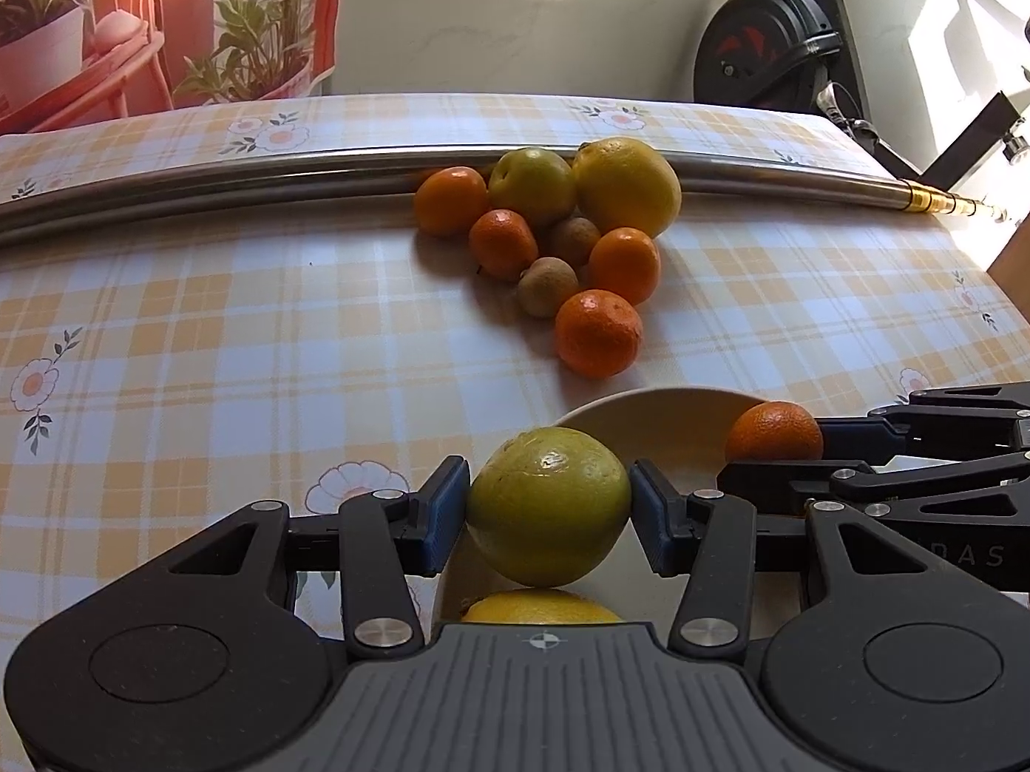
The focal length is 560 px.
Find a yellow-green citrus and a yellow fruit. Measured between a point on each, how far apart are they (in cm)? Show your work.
Yellow-green citrus: pixel (549, 516), depth ≈ 12.4 cm
Yellow fruit: pixel (542, 608), depth ≈ 11.8 cm
Offset across the image ≈ 2.2 cm
Depth offset = 12.4 − 11.8 = 0.6 cm
Distance = √(offset across the image² + depth offset²) = √(2.2² + 0.6²) = 2.3 cm
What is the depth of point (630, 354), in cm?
23.3
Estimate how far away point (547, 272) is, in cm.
24.9
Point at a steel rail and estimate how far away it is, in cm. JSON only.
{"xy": [187, 194], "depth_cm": 25.0}
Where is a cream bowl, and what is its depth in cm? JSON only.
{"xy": [631, 409], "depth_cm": 20.5}
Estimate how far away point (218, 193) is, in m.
0.256
